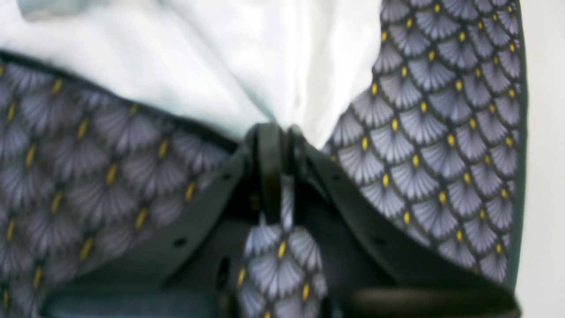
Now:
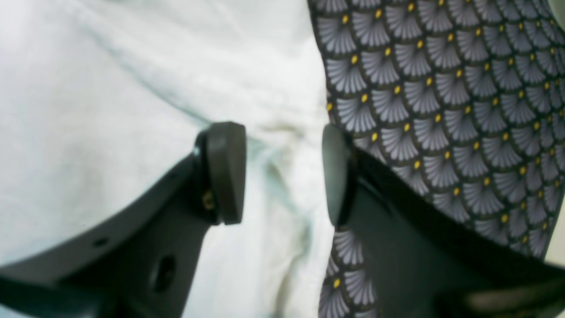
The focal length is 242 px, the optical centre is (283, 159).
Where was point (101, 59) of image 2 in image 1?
out of view
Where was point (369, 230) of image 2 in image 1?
on the gripper
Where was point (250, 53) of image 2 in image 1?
out of view
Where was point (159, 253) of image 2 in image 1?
on the gripper
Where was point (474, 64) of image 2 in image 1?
out of view
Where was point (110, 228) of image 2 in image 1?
on the gripper
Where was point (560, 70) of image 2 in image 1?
out of view
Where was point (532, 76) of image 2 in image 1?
out of view
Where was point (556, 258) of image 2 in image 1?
[533, 34]
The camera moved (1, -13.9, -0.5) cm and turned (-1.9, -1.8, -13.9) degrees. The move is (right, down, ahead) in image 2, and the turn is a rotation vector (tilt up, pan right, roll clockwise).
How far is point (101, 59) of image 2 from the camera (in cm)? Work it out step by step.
In image 1: out of view, so can't triangulate
Depth by eye ≈ 13.4 cm
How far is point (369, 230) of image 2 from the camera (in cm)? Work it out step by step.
In image 1: it moves with the camera, so can't triangulate
Depth by eye ≈ 8.0 cm
